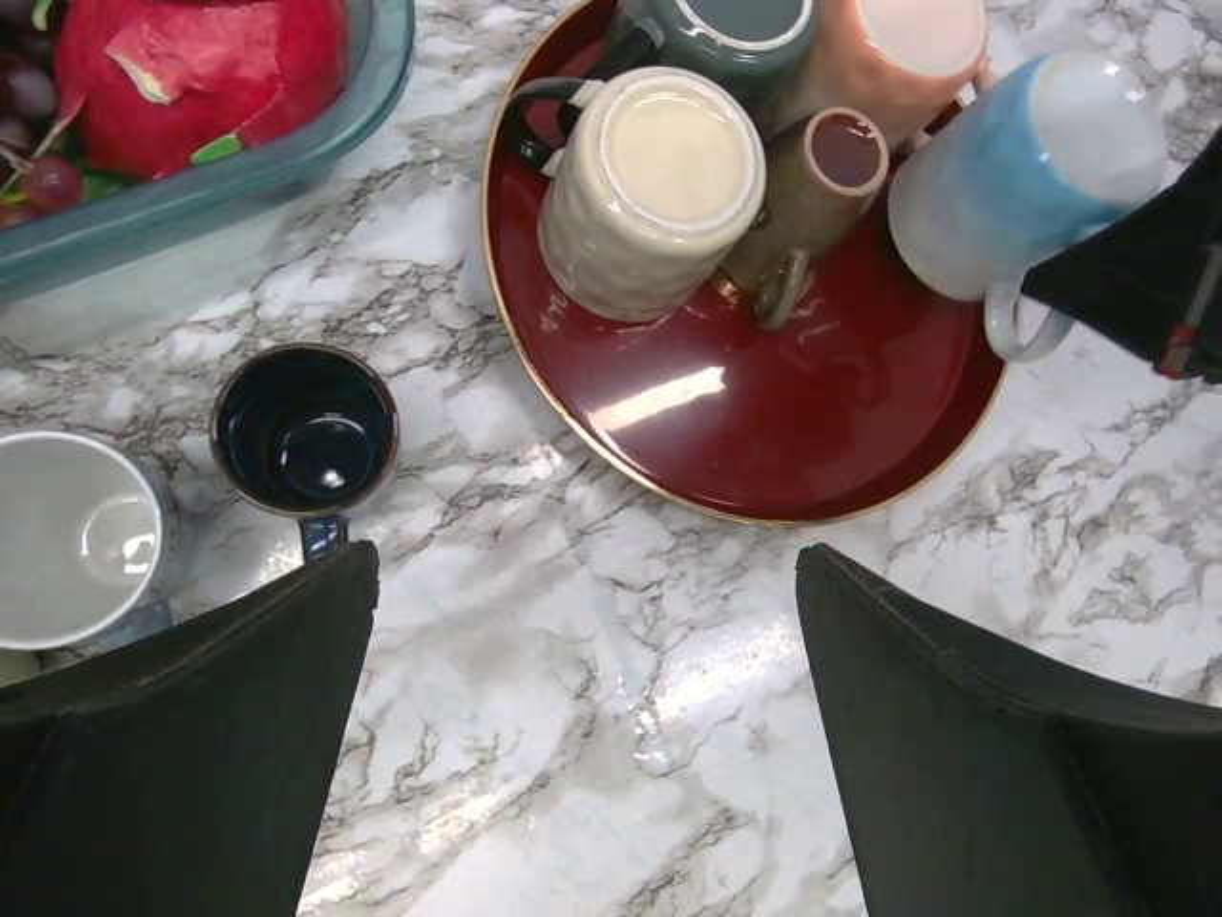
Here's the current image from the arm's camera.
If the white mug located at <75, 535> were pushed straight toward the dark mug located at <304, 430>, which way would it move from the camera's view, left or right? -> right
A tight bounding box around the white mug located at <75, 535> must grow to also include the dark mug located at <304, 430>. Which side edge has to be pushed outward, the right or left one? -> right
